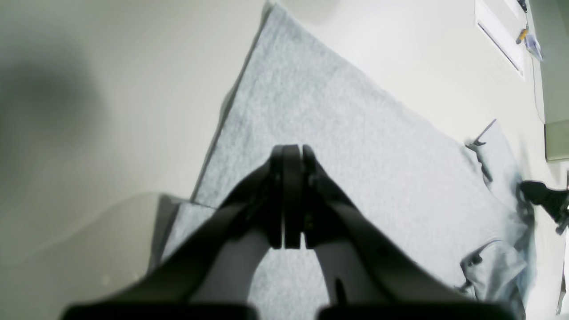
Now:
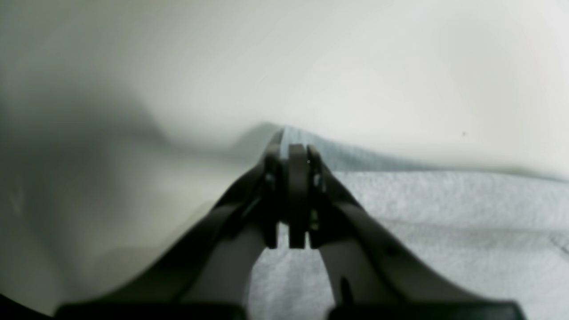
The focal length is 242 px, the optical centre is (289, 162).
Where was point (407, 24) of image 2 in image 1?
[348, 69]
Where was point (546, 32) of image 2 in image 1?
[437, 107]
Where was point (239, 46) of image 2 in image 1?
[186, 35]
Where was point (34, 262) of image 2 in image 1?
out of view
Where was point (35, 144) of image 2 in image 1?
out of view
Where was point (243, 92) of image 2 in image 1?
[180, 85]
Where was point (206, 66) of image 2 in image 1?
[139, 43]
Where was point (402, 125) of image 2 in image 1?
[333, 157]
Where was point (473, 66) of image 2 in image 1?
[390, 120]
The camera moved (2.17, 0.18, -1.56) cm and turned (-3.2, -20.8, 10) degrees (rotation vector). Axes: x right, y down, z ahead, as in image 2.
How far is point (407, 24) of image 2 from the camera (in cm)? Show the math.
Match in image 1: (348, 69)
Lens distortion: small
Without the rotation = (348, 69) rotated by (3.2, 20.8, -10) degrees = (435, 17)
Disparity in x = 435 - 407 = 28 px
Pixels from centre = 435 - 289 = 146 px
Depth = (focal length · move right - pixels from centre · move ahead) / disparity = (242 · 2.17 - 146 · (-1.56)) / 28 = (525.14 - (-227.76)) / 28 = 752.9 / 28 = 26.9 cm
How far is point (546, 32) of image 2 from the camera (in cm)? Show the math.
Match in image 1: (437, 107)
Lens distortion: too large to triangulate
Estimated depth ≈ 28.2 cm
